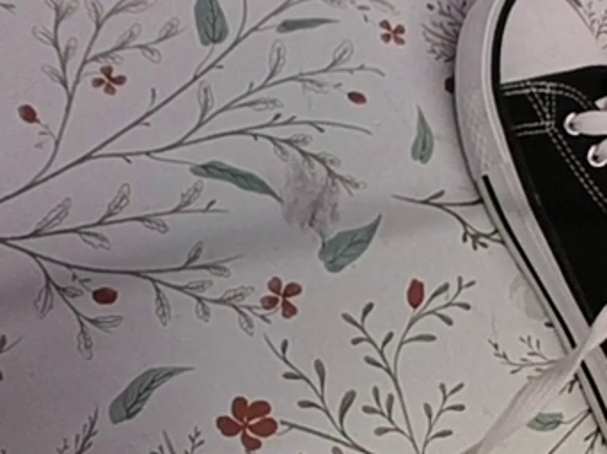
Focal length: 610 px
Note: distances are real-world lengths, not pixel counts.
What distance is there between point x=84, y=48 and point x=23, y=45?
approx. 0.024 metres
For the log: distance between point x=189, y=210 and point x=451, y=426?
approx. 0.129 metres
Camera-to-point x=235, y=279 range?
approx. 0.213 metres
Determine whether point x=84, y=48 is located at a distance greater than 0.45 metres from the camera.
no
